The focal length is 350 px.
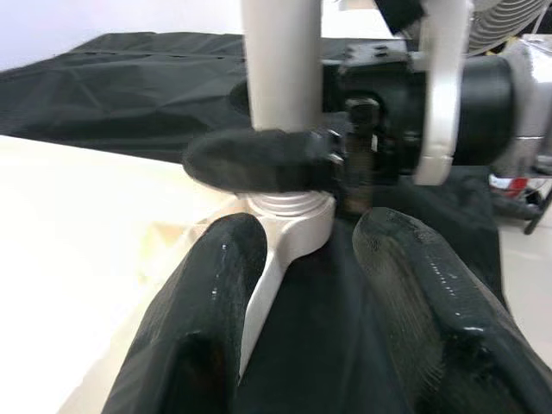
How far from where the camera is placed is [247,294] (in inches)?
3.21

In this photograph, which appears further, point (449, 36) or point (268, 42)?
point (268, 42)

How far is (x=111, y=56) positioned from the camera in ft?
1.91

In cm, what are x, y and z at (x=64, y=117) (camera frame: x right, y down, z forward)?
(-29.5, -12.5, 46.9)

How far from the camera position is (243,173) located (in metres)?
0.16

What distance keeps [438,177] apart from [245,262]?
10.3 cm

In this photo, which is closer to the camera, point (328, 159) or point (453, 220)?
point (328, 159)

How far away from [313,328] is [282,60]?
15.2 centimetres

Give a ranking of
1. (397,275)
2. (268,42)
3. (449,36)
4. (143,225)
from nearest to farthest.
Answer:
(397,275) < (449,36) < (268,42) < (143,225)

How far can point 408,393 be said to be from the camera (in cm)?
6.6

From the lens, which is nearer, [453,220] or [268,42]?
[268,42]

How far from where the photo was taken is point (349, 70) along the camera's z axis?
0.15 meters

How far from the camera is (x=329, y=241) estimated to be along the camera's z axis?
0.865 feet

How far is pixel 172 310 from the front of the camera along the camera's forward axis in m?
0.06

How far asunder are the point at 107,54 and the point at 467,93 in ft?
2.04

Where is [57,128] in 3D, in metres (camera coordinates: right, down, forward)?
(-0.290, -0.105, 0.448)

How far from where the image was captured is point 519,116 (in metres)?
0.14

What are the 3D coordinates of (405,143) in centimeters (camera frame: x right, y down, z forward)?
(5.2, -2.7, 14.4)

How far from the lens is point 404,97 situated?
0.456ft

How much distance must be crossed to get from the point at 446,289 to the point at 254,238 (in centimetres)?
4.7

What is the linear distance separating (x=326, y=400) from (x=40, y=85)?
0.57 m

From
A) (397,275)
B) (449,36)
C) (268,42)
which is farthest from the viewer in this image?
(268,42)

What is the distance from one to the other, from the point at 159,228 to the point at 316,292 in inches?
4.81
